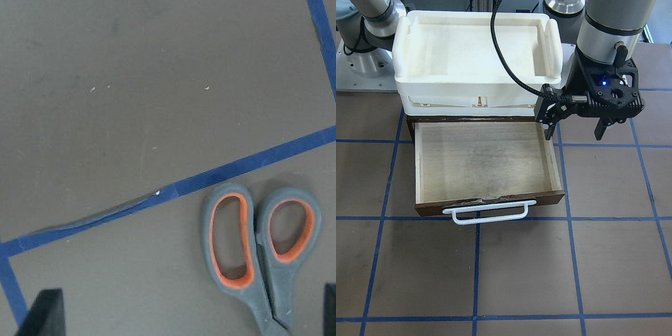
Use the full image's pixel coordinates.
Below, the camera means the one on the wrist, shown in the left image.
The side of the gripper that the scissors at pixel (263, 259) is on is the right.
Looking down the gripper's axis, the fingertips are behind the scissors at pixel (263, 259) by 11.6 cm.
